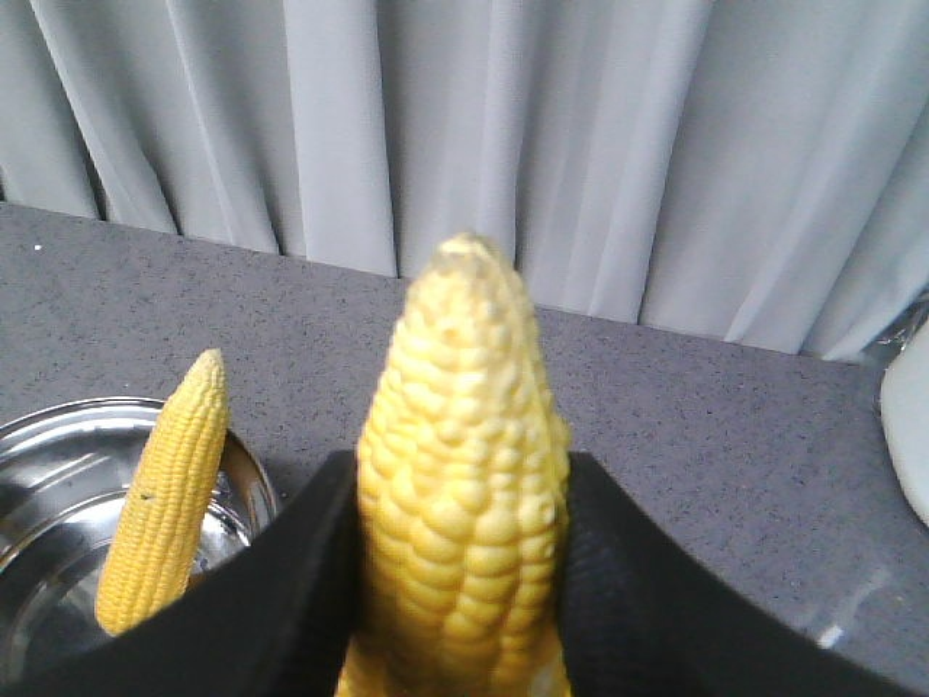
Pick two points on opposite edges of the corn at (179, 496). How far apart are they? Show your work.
Real size ≈ 4.5 cm
Opposite edges: (132, 482), (207, 505)
Apparent size = √((207 - 132)² + (505 - 482)²) = 78 px
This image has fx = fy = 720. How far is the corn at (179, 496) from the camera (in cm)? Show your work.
Depth = focal length × real size / apparent size = 720 × 4.5 / 78 = 41.5 cm
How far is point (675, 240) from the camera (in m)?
0.65
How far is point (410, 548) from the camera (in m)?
0.10
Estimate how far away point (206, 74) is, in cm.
61.2
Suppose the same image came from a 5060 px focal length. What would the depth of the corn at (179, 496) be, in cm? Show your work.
Depth = focal length × real size / apparent size = 5060 × 4.5 / 78 = 291.9 cm
